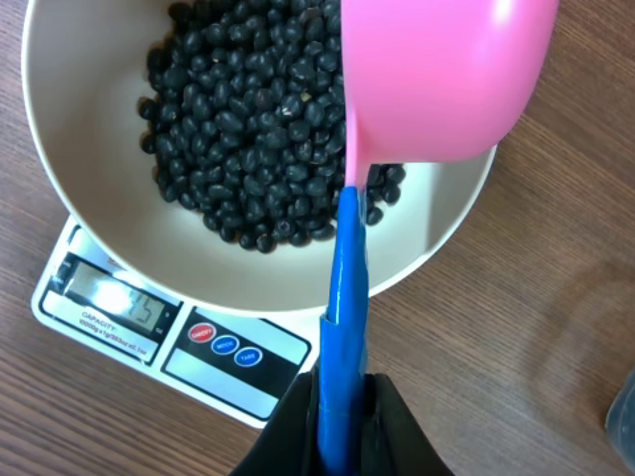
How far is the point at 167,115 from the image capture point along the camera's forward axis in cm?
19.8

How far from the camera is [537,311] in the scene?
0.26 m

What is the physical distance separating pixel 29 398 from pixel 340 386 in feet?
0.87

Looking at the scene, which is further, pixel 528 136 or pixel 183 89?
pixel 528 136

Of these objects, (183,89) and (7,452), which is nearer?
(183,89)

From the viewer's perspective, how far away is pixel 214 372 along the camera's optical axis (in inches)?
9.60

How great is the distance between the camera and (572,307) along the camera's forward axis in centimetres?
26.5

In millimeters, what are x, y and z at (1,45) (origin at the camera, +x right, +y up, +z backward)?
(-174, 107, -248)

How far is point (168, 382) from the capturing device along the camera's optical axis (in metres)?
0.25

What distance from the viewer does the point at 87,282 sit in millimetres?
237

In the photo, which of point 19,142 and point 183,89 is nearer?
point 183,89

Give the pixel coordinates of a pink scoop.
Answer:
[443,72]

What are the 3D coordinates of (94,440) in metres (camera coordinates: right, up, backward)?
(-0.133, -0.122, -0.264)

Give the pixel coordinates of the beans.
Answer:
(238, 132)

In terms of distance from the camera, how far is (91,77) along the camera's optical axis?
173 millimetres

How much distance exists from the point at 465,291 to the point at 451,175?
11.1cm

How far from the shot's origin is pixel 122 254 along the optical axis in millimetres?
156

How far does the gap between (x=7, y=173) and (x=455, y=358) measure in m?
0.29

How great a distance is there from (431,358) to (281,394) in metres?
0.10
